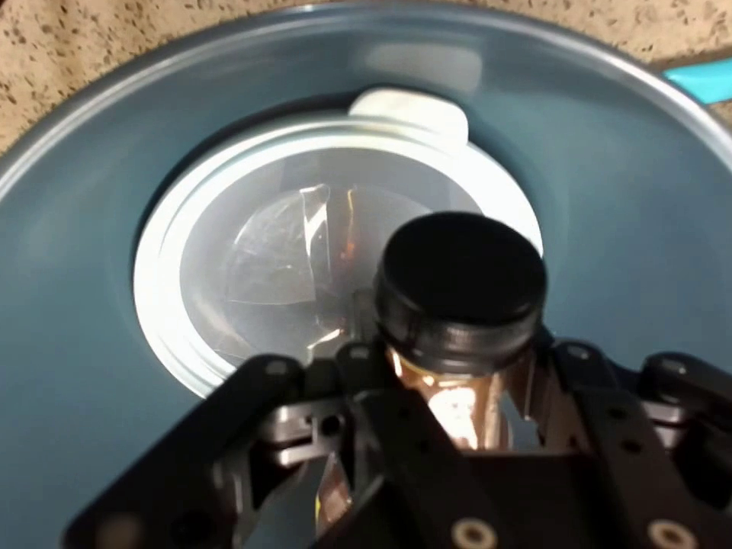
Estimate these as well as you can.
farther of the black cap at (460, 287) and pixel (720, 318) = pixel (720, 318)
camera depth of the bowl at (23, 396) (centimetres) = 19.3
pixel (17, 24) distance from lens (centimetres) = 23.5
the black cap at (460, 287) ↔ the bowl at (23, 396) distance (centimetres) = 16.2
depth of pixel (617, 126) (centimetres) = 17.0
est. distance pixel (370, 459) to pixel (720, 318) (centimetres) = 15.5
